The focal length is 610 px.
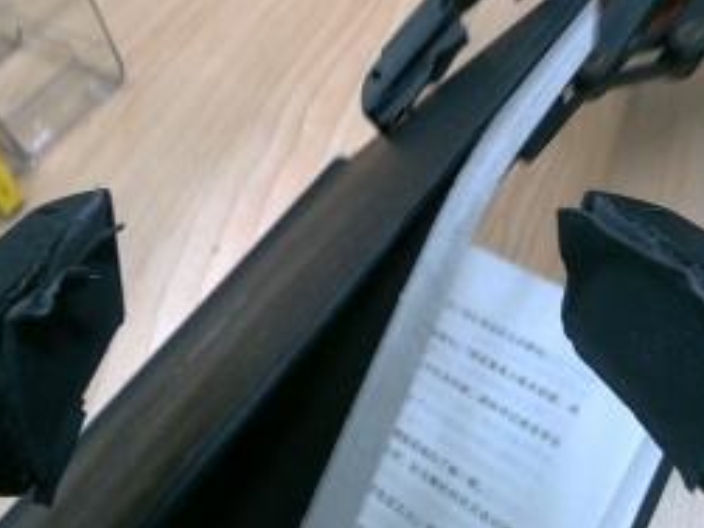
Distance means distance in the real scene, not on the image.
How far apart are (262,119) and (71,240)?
0.247 meters

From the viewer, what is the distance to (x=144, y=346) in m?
0.248

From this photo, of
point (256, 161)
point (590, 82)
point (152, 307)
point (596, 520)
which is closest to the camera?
point (590, 82)

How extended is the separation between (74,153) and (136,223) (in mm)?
70

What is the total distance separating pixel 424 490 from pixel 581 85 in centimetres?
12.8

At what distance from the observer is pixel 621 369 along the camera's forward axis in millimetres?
94

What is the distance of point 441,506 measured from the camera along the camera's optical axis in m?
0.194

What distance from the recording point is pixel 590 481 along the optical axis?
7.77 inches

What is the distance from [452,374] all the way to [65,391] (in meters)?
0.148

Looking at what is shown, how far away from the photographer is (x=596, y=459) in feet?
0.653

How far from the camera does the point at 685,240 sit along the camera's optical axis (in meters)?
0.086

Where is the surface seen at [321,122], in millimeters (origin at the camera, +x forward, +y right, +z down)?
(316, -17, -74)

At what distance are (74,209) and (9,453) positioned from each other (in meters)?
0.037

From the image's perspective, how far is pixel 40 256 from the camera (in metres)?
0.079

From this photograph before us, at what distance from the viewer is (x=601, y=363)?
9.8cm

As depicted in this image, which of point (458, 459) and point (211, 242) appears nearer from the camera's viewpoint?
point (458, 459)

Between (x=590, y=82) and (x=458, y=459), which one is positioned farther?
(x=458, y=459)

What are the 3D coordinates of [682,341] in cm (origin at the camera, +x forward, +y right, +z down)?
(8.0, 4.1, 1.0)

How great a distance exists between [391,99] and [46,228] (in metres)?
0.123

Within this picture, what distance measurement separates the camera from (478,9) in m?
0.359

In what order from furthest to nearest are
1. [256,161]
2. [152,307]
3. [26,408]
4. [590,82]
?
[256,161], [152,307], [590,82], [26,408]

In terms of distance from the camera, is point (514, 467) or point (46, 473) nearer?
point (46, 473)

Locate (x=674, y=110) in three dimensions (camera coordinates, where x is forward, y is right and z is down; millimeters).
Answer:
(298, 152, -73)
